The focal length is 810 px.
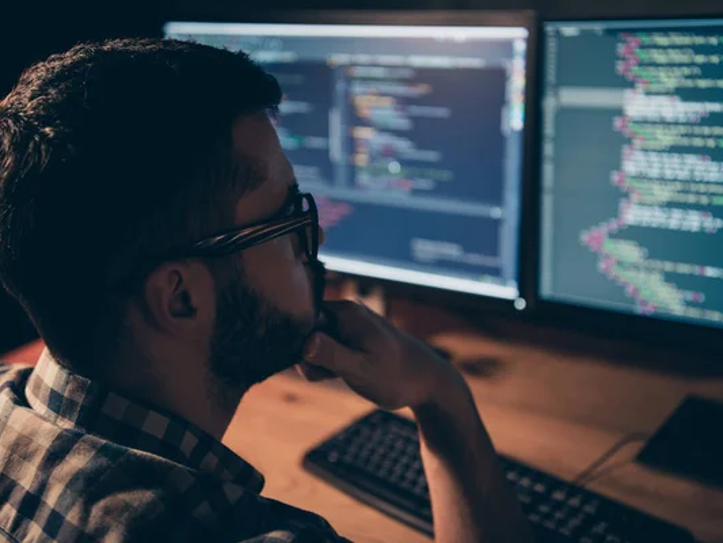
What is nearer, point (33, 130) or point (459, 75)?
point (33, 130)

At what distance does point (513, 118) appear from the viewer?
1142 millimetres

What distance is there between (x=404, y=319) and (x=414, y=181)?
338 millimetres

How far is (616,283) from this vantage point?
1.13 meters

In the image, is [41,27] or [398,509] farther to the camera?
[41,27]

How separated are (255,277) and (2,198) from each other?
0.79ft

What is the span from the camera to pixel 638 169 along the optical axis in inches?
41.9

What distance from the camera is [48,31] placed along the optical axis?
1511 mm

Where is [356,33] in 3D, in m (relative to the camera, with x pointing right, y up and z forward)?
(-0.01, 0.36, 1.23)

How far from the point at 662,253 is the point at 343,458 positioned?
1.64 feet

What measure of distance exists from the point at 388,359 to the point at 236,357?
258 millimetres

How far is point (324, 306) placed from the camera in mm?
1023

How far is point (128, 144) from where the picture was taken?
0.67m

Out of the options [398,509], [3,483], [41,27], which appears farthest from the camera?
[41,27]

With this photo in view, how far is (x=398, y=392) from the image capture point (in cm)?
101

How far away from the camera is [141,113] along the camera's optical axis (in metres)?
0.69

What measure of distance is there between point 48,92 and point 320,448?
1.89 ft

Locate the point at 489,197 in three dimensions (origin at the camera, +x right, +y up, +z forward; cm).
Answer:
(19, 11, 120)

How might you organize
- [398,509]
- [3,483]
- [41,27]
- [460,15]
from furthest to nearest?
[41,27], [460,15], [398,509], [3,483]

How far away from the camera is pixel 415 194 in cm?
125

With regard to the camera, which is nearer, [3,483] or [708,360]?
[3,483]

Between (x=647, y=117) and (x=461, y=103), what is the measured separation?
0.86 feet

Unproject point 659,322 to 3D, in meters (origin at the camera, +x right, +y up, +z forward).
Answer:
(0.40, -0.07, 1.09)
